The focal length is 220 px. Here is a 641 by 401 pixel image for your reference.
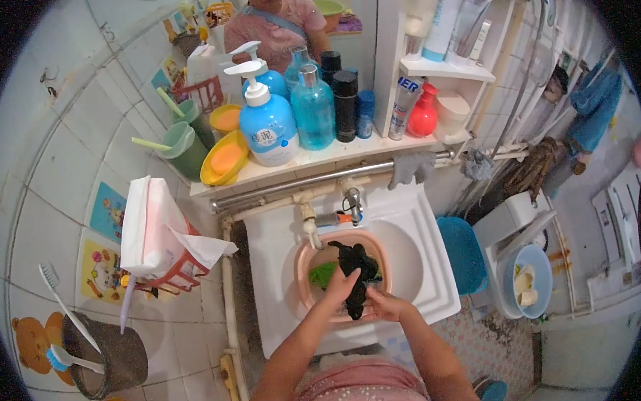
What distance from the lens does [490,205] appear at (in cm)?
91.8

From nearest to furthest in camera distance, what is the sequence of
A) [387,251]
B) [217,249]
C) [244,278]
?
[217,249]
[244,278]
[387,251]

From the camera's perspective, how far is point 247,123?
31.4 cm

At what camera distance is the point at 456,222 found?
1066 mm

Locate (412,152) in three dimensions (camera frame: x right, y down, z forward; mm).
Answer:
(204, -110, 455)

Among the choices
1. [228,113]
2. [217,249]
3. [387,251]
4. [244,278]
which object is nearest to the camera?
[217,249]

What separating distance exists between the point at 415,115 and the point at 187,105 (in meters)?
0.433

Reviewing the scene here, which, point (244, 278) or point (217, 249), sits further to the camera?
point (244, 278)

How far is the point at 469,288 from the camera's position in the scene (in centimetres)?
108.0

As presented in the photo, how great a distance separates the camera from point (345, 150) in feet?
1.323

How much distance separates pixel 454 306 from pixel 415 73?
0.633 meters

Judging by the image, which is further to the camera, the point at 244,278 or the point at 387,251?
the point at 387,251

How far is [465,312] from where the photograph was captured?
108.5 cm

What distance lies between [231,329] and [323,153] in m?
0.461

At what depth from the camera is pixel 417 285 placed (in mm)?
592

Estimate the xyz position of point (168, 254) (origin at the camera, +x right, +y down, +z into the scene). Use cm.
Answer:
(-15.8, 5.3, 18.6)

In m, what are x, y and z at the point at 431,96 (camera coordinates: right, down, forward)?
(0.203, -0.195, 0.339)

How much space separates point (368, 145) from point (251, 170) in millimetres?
227

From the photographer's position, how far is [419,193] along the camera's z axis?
688mm

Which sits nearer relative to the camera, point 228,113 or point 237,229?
point 228,113

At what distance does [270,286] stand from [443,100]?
2.110 feet

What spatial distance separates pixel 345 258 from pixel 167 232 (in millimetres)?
401

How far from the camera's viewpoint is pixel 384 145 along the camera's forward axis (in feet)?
1.337
